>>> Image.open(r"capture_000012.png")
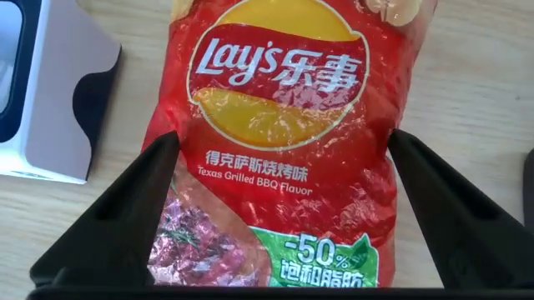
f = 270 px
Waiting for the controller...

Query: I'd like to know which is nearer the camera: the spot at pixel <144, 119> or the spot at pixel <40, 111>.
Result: the spot at pixel <40, 111>
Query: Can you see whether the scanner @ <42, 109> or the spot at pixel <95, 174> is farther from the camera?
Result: the spot at pixel <95, 174>
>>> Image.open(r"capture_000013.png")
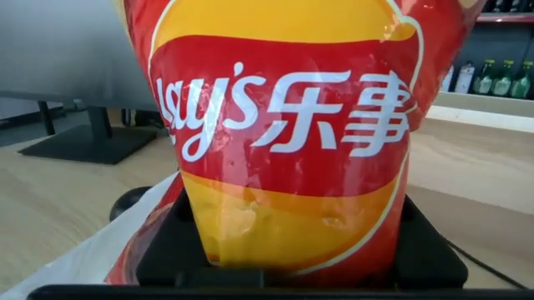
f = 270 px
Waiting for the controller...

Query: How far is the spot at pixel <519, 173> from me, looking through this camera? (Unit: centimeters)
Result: 36.7 cm
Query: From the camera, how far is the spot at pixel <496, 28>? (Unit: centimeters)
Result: 136.5 cm
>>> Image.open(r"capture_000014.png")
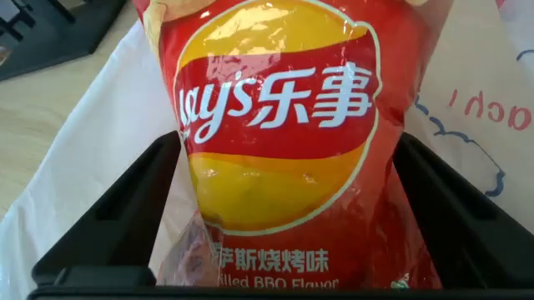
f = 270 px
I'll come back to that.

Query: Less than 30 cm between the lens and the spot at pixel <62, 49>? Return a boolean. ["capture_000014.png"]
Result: false
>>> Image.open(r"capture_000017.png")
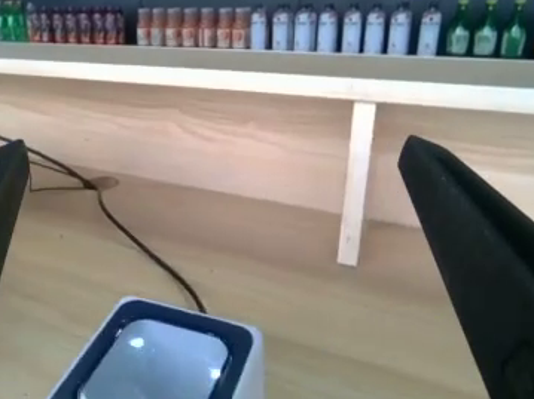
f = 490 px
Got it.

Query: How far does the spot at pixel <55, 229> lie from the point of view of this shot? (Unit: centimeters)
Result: 44.3 cm
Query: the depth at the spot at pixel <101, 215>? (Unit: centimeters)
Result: 46.8 cm
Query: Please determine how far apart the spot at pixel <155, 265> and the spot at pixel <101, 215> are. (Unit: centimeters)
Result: 10.6 cm
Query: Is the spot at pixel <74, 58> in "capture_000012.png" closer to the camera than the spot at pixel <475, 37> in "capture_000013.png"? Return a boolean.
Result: true
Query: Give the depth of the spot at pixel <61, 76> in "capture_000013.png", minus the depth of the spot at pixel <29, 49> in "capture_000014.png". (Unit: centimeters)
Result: 8.5 cm
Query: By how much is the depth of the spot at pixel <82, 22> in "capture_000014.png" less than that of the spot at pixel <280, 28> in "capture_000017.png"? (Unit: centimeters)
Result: 132.2 cm
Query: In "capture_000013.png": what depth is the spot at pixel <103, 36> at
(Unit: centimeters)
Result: 47.0 cm
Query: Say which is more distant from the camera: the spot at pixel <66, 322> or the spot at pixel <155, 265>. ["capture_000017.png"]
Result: the spot at pixel <155, 265>
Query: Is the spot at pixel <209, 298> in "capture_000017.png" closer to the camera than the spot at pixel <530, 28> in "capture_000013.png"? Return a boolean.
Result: true
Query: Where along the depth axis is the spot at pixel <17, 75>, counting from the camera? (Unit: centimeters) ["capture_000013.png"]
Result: 52.8 cm
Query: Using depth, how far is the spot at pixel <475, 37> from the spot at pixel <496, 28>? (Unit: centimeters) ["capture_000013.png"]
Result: 8.3 cm
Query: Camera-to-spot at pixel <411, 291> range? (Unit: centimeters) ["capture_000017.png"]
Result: 38.3 cm
